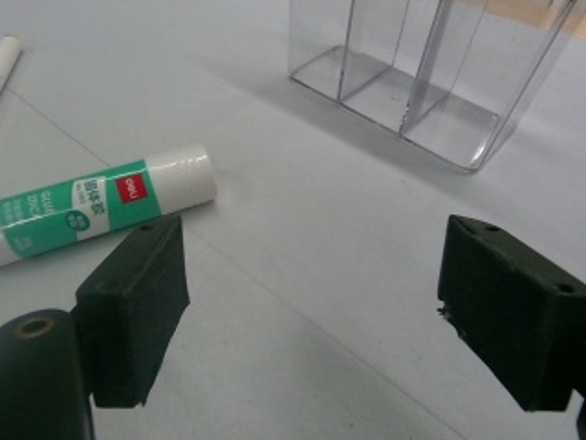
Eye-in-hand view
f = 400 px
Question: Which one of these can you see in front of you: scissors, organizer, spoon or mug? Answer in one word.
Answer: Organizer

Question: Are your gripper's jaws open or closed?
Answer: Open, with nothing between them

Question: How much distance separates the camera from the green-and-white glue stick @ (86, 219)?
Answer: 152 mm

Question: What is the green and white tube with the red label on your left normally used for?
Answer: It is used for gluing paper and similar light materials together.

